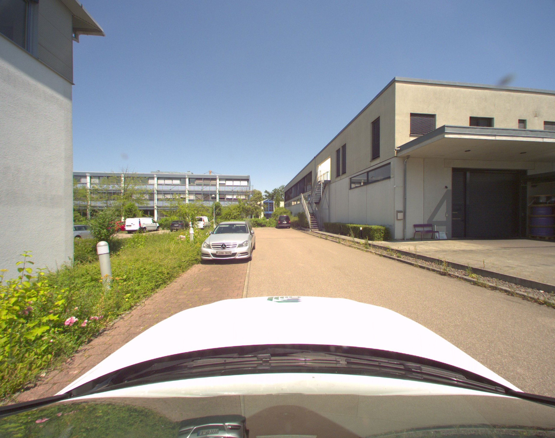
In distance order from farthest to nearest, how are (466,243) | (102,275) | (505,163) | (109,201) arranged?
(109,201), (505,163), (466,243), (102,275)

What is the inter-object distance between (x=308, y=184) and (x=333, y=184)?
35.4 feet

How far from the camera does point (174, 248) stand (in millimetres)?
7053

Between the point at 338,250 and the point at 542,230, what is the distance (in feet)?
41.8

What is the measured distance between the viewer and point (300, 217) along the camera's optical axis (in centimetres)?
2601

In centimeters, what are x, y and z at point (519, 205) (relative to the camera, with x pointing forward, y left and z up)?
(1275, -1465, 72)

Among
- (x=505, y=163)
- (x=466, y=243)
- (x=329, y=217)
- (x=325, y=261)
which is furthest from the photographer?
(x=329, y=217)

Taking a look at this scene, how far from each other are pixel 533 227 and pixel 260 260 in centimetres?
1650

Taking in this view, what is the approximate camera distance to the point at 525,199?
1283 cm

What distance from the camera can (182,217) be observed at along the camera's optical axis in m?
35.7

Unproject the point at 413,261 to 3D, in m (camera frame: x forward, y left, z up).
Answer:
(7.08, -4.49, -1.46)

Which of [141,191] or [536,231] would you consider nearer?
[536,231]

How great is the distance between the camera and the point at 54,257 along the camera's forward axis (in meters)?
6.72

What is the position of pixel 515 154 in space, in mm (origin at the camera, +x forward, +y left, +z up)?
(11309, -12771, 3427)

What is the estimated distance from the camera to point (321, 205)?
81.9 ft

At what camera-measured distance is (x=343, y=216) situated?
1884cm

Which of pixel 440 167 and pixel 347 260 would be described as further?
pixel 440 167

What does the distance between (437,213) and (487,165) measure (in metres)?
4.31

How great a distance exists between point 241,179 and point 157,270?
3940cm

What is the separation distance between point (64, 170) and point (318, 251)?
1001 centimetres

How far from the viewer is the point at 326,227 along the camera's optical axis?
65.2 feet

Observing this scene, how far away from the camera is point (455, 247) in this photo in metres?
9.09

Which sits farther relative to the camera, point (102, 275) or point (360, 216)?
point (360, 216)
